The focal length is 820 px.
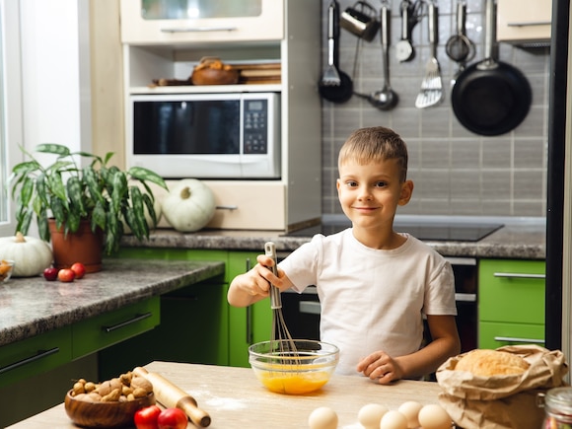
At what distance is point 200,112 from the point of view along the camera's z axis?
3.04 m

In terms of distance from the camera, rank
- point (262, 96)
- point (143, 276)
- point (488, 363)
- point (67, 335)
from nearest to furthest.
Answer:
point (488, 363) → point (67, 335) → point (143, 276) → point (262, 96)

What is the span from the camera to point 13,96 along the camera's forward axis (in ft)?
9.57

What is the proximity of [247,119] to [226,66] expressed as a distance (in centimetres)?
23

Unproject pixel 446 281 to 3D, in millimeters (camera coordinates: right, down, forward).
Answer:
(325, 136, 1659)

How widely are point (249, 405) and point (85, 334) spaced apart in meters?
0.98

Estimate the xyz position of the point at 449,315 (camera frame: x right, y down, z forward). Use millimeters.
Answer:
(327, 201, 1640)

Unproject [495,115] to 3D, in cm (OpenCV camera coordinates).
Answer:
(83, -39, 323)

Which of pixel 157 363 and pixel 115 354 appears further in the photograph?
pixel 115 354

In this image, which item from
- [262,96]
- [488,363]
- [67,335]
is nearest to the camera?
[488,363]

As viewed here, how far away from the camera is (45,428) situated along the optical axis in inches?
44.3

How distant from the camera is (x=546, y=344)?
114 centimetres

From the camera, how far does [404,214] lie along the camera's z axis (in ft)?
11.1

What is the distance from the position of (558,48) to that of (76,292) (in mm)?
1545

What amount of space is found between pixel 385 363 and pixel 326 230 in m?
1.77

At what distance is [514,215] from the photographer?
328 cm

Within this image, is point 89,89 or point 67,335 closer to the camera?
point 67,335

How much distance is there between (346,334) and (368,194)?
30 cm

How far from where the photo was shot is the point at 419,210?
338 cm

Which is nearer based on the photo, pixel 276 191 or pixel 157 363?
pixel 157 363

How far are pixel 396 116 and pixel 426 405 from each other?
236cm

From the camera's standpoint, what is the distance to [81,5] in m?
2.87

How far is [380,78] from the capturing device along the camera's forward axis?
3.38 meters
